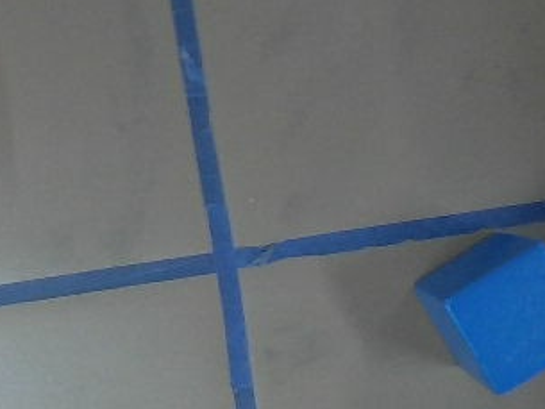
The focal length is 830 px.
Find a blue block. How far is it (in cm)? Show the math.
Location: (504, 306)
Edge pixels: (470, 249), (542, 371)
Span in pixels = √((542 − 470)² + (371 − 249)²) = 142 px
True span ≈ 6.3 cm
Depth = focal length × true span ÷ span in pixels = 830 × 6.3 ÷ 142 = 36.8 cm
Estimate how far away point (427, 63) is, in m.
0.377
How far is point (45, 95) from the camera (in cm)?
37.3
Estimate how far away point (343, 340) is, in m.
0.396
